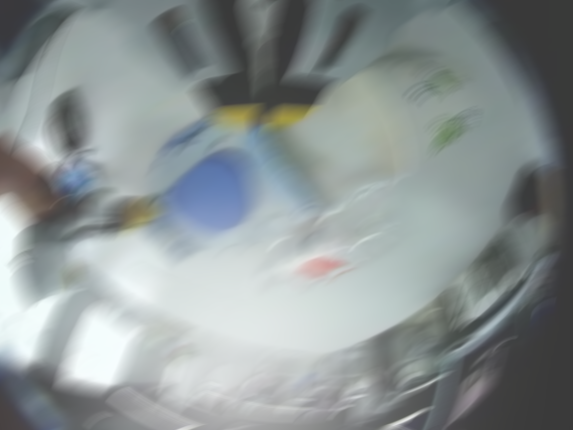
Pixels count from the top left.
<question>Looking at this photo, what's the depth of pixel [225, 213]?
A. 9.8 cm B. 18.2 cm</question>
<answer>B</answer>
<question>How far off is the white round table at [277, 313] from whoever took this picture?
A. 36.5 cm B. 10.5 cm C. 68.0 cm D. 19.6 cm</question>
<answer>A</answer>
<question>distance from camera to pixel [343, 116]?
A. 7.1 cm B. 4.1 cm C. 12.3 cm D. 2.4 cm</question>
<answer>C</answer>
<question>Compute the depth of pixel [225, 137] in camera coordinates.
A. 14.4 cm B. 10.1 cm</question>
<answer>A</answer>
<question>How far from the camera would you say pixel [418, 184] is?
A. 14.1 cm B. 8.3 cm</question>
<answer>A</answer>
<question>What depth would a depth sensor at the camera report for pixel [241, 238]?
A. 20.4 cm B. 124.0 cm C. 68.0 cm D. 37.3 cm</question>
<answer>A</answer>
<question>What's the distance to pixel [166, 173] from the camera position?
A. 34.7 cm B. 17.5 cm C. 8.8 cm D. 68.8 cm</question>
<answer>B</answer>
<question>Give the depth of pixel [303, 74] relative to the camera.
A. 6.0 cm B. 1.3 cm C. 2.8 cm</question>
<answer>A</answer>
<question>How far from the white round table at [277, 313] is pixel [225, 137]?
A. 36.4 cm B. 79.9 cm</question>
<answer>A</answer>
